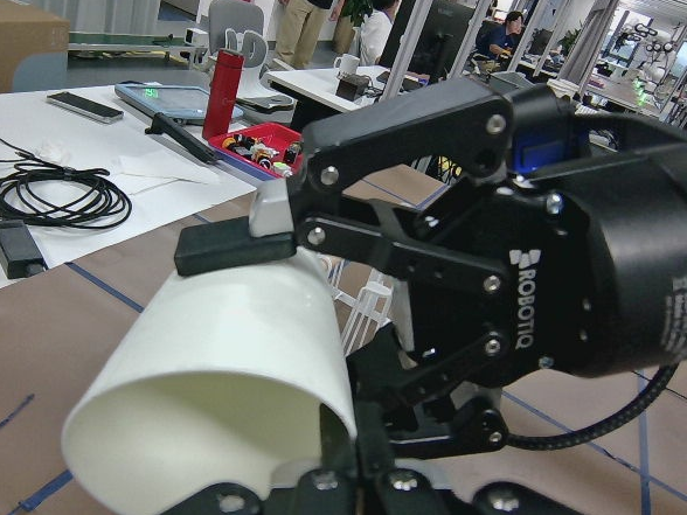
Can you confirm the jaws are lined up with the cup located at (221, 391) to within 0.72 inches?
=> Nope.
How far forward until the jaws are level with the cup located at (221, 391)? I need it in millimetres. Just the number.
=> 28
